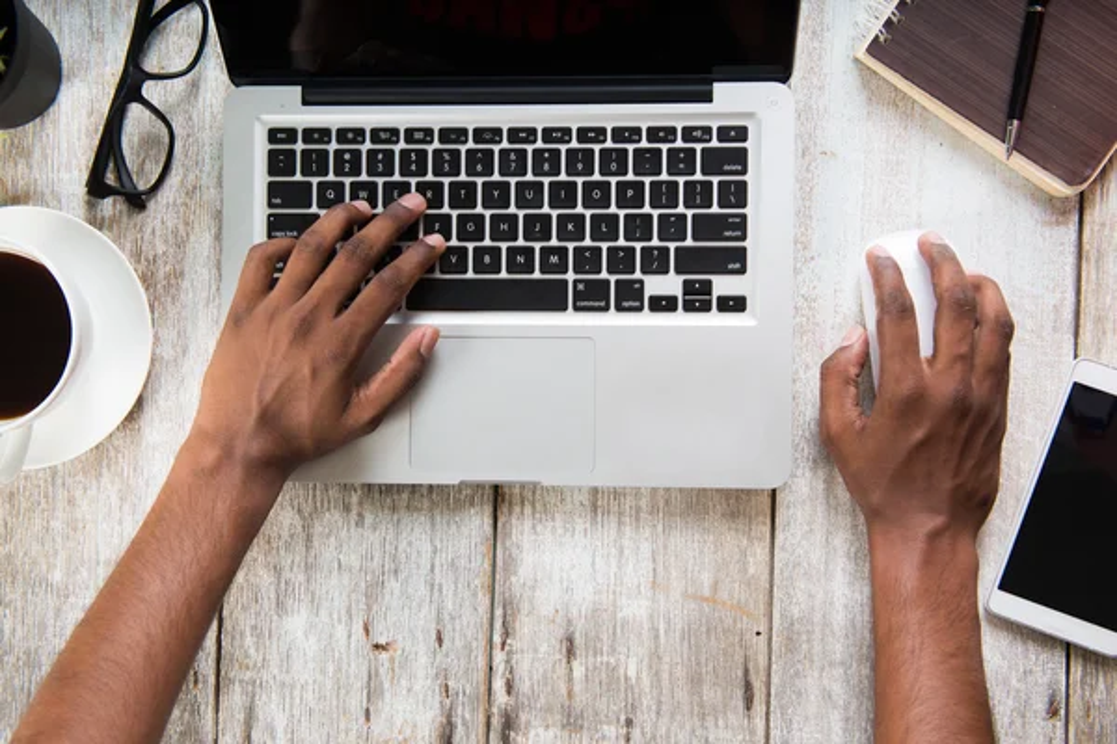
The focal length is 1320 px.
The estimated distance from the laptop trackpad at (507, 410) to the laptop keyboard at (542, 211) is 11.5 centimeters.
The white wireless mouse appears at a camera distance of 76.5 centimeters.
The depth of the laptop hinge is 75.3 centimeters.
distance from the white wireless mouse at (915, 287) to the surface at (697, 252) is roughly 13.2 centimeters
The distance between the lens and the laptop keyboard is 74.9 centimeters.
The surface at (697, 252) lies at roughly 74.2 centimeters from the camera.
